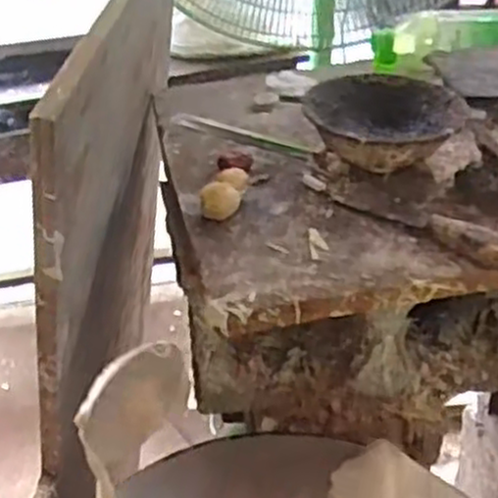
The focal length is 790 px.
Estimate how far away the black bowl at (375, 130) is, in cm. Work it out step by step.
Edges: (303, 113), (471, 114)
Actual size ≈ 16.0 cm
Size in the image = √((471 - 303)² + (114 - 113)²) = 168 px
Distance = focal length × actual size / size in the image = 790 × 16.0 / 168 = 75.2 cm
